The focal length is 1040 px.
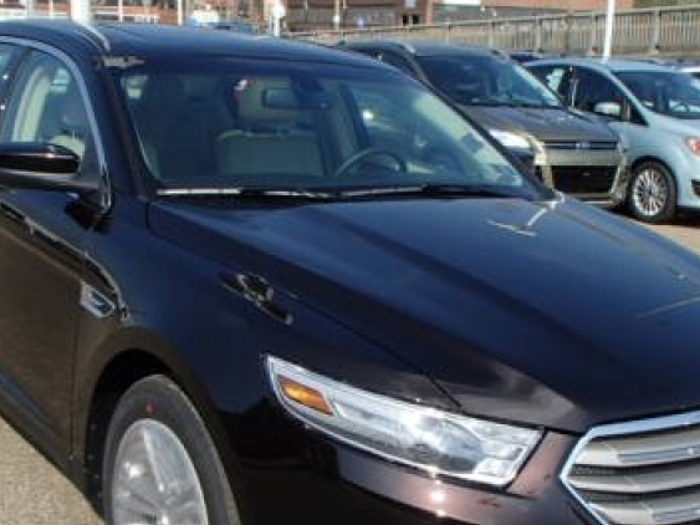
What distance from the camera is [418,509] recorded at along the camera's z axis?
2168 mm

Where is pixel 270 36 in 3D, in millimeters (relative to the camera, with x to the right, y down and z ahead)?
(-347, -981, 4635)

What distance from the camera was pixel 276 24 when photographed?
37871 millimetres

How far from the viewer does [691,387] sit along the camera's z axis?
95.6 inches

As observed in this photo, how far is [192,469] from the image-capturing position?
2604mm

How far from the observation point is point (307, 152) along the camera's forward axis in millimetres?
3682

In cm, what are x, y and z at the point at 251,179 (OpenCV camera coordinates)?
(-32, -27, 340)

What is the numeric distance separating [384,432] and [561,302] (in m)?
0.73

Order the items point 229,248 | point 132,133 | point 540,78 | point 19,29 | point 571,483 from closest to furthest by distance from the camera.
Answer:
point 571,483, point 229,248, point 132,133, point 19,29, point 540,78

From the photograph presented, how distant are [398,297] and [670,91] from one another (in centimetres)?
1055

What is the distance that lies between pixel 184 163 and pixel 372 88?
1121mm

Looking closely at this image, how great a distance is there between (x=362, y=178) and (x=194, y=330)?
1.22 m

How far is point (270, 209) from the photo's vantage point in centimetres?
319

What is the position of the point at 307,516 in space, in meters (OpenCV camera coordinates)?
(-0.09, 0.56, 2.28)

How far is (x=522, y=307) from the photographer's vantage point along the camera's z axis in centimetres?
266

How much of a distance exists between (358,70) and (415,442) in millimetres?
2399

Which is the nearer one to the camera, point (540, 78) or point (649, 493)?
point (649, 493)

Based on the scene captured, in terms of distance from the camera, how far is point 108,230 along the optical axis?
3098 mm

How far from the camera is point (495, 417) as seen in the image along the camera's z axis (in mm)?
2251

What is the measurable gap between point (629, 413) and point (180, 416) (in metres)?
1.09

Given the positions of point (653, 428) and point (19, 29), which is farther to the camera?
point (19, 29)

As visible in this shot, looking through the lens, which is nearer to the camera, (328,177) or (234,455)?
(234,455)

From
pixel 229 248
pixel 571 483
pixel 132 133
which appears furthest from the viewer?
pixel 132 133
